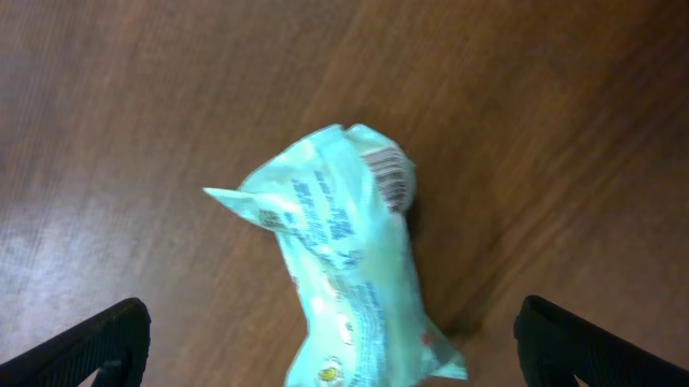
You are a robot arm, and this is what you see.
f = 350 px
[request] Is the gripper pointing at the green packet at x=328, y=195 tightly enough, meaning within 1 centimetre? Answer yes or no.
[reply] No.
[request] Please state the horizontal and vertical adjustment that aligns the gripper's axis with the printed barcode at x=385, y=159. (in cm)
[reply] The gripper is lined up with the printed barcode at x=385, y=159 once it moves 1.5 centimetres right and 2.8 centimetres up.
[request] If the hand keeps moving straight where it points, how far until the fingertips are level with the green packet at x=328, y=195 (cm)?
[reply] Only counting the approach direction, the green packet at x=328, y=195 is forward of the fingertip plane by 3.2 centimetres.
[request] How far in front of the end effector tip, along its axis, is the printed barcode at x=385, y=159 (cm)?
[reply] The remaining forward travel before the fingers are even with the printed barcode at x=385, y=159 is 4.7 centimetres.
